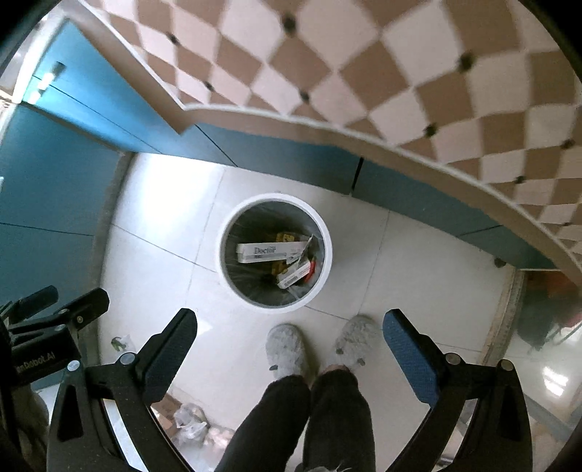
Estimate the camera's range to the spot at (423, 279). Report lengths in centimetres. Looks like 61.6 centimetres.
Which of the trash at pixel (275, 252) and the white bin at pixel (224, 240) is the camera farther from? The trash is further.
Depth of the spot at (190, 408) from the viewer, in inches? The camera is 27.8 inches from the spot at (190, 408).
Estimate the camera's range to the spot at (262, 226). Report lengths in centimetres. I'd estimate 56.0 centimetres.
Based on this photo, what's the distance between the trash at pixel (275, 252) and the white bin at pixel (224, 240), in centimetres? That's roughly 13.6 centimetres.
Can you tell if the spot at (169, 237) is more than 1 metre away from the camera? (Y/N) N
